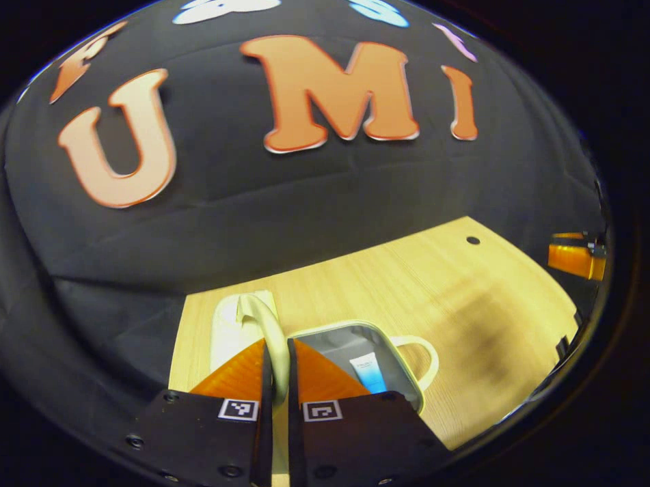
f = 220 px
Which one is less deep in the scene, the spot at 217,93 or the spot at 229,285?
The spot at 217,93

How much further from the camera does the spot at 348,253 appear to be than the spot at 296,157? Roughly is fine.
Roughly 225 mm

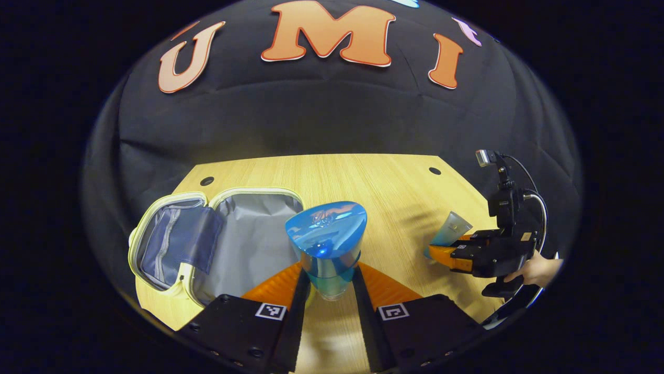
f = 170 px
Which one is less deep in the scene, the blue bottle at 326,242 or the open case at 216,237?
The blue bottle

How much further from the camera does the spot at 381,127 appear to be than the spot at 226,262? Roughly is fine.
Roughly 299 mm

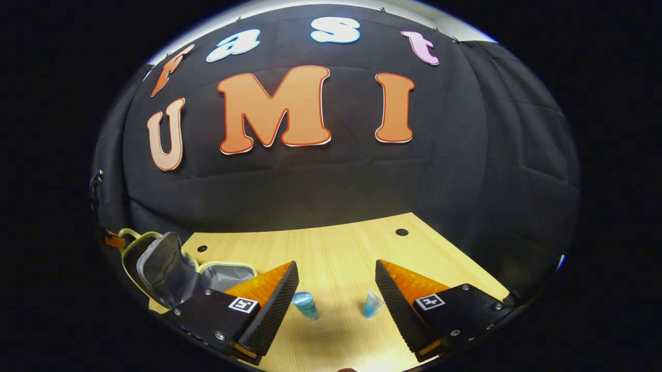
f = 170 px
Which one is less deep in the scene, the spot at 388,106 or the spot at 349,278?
The spot at 349,278

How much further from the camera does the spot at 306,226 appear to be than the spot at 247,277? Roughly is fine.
Roughly 295 mm

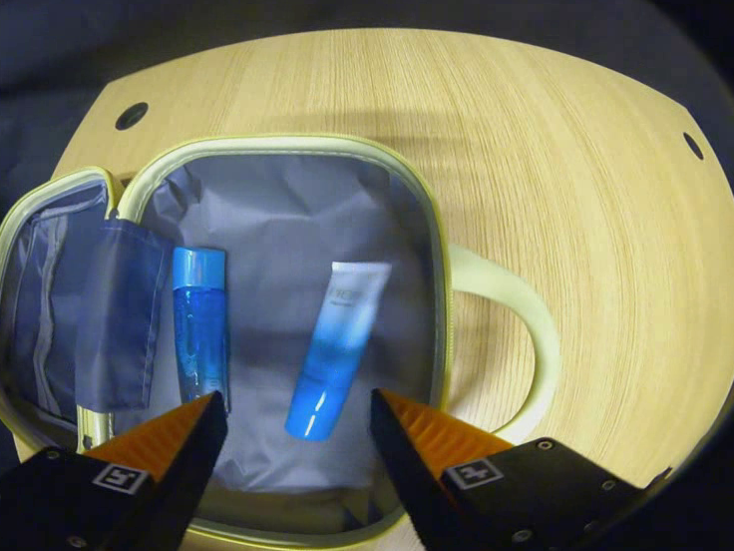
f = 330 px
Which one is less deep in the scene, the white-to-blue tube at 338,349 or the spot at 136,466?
The spot at 136,466

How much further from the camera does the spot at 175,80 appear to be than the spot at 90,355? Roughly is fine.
Roughly 160 mm

